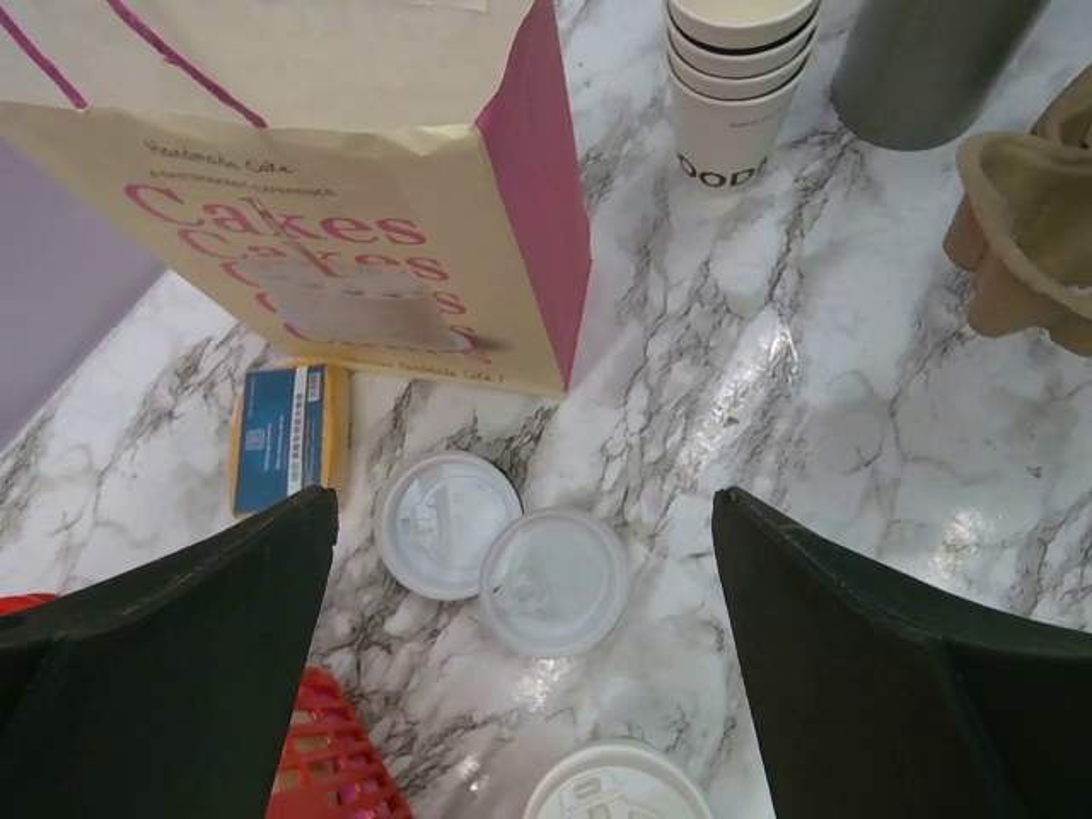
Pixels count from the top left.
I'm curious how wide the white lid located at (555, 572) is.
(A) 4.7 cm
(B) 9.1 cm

B

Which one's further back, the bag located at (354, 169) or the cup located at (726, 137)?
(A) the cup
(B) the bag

A

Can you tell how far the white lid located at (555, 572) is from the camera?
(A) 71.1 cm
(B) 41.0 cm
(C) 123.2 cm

B

